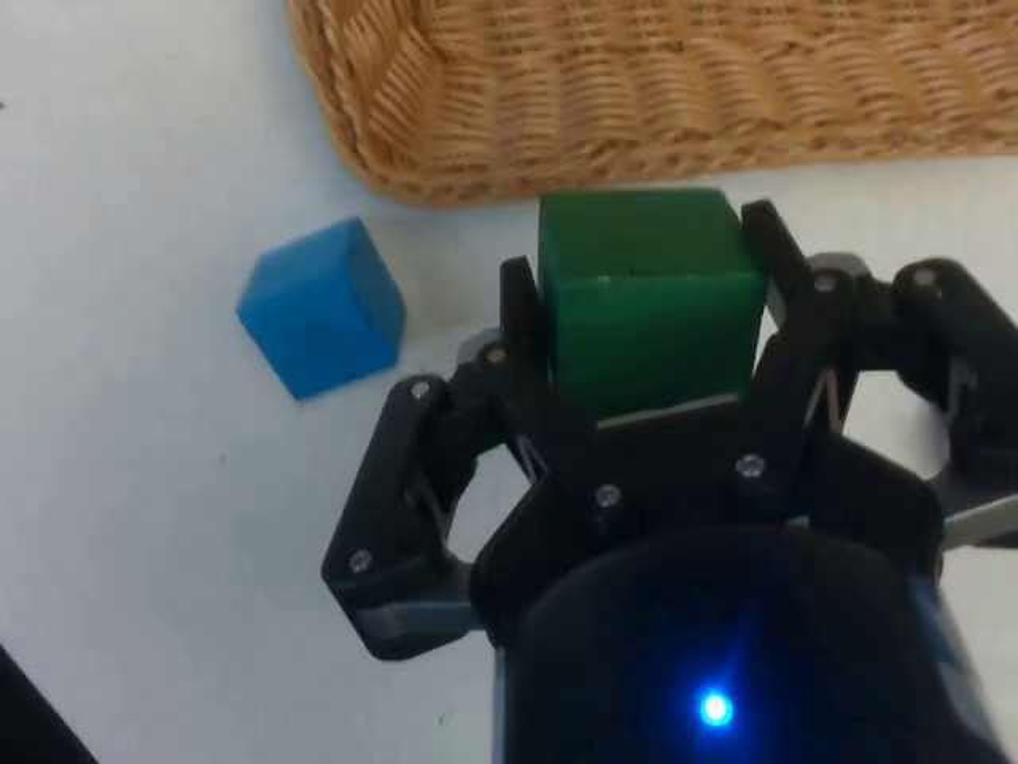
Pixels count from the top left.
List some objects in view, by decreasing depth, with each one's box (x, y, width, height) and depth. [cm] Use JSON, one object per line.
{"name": "blue cube", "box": [237, 218, 169, 182], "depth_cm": 38.3}
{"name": "wicker basket", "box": [291, 0, 727, 207], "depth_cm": 36.2}

